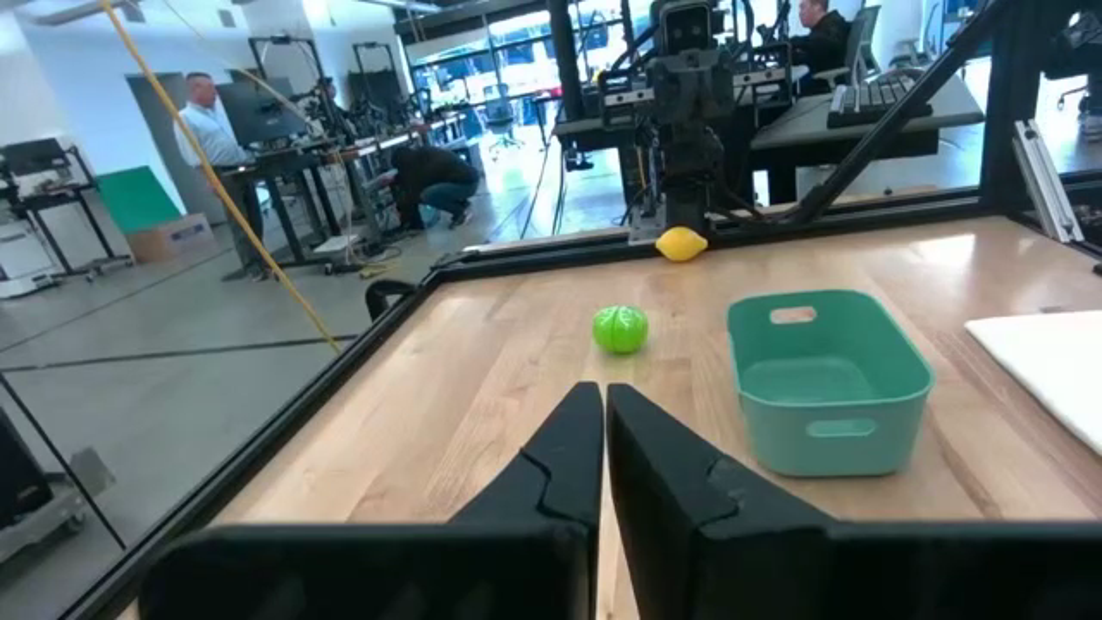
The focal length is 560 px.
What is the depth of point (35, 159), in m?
4.732
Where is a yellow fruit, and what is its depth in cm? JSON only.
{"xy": [679, 243], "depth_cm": 68.0}
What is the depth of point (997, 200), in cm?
63.4
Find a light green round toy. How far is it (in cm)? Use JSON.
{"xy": [622, 319], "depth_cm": 48.9}
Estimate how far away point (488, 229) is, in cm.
398.8
